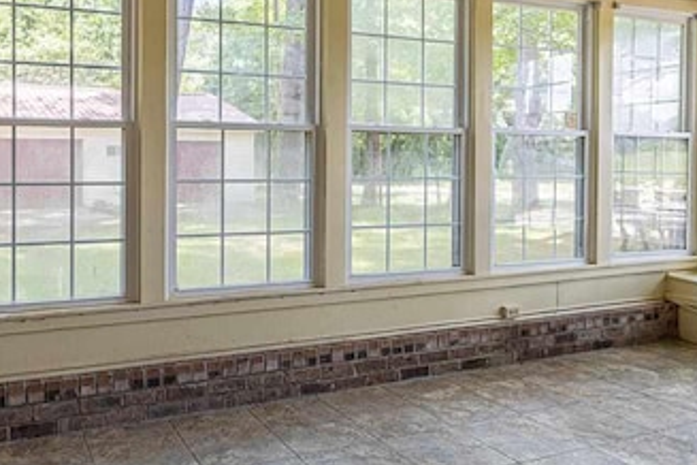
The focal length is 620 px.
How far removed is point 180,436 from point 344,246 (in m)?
1.50

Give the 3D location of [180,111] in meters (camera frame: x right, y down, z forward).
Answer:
(-0.98, -0.70, 3.44)

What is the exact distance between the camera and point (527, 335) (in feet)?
15.7

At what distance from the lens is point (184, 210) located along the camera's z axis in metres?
3.50

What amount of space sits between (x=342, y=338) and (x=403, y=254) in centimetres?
72

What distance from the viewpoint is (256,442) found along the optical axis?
3195 millimetres

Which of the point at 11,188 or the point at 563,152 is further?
the point at 563,152

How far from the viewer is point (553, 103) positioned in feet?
16.0

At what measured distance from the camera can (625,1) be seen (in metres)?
5.03

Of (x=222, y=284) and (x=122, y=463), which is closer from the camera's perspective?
(x=122, y=463)

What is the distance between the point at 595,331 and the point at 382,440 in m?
2.49

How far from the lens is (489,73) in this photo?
14.6 ft

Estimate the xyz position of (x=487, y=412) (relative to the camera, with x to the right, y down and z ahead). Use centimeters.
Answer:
(74, 99, 378)

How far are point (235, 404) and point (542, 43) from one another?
3357 mm

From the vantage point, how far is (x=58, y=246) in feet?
10.4

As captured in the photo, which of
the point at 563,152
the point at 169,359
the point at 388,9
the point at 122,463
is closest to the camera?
the point at 122,463

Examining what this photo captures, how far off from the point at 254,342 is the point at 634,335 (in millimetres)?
3182

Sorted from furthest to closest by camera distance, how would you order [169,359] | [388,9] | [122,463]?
[388,9]
[169,359]
[122,463]

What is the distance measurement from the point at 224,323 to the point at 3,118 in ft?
5.47

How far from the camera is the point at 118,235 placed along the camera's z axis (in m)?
3.33

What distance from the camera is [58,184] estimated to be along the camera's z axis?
313 centimetres

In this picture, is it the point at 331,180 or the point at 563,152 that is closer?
the point at 331,180

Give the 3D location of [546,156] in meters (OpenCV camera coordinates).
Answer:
(1.44, -0.59, 4.91)
